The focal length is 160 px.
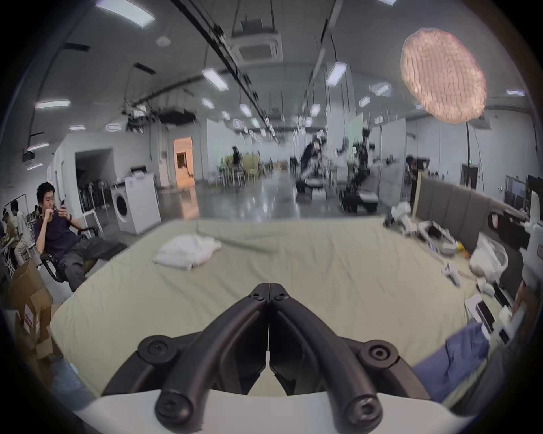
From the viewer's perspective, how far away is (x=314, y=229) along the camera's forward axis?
0.884 meters

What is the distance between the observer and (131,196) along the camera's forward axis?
1.654 metres

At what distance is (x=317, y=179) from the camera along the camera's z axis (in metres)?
4.057

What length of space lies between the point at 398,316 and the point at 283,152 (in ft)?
24.039

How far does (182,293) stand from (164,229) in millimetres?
691

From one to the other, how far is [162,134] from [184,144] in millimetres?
1196

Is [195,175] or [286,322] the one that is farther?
[195,175]

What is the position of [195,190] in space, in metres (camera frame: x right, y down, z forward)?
(-2.694, -0.969, 5.183)

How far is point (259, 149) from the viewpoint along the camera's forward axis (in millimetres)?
6811

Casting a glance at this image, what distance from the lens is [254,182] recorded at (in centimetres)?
578.9

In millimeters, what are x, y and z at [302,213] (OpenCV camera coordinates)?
(513, -73, 2657)

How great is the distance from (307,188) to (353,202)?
1535mm

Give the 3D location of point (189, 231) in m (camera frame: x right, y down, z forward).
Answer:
(-0.504, 0.086, 0.891)

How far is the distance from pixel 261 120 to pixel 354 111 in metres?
4.036

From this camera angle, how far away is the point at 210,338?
0.051 m

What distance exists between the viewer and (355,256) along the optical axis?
1.980 ft

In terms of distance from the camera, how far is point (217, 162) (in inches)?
263.31

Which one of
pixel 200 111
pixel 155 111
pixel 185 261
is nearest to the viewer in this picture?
pixel 185 261

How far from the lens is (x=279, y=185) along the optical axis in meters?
5.139

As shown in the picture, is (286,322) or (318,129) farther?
(318,129)

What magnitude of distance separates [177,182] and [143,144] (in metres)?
2.412

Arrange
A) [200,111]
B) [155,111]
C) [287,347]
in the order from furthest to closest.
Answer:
1. [200,111]
2. [155,111]
3. [287,347]

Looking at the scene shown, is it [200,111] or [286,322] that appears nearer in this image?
[286,322]
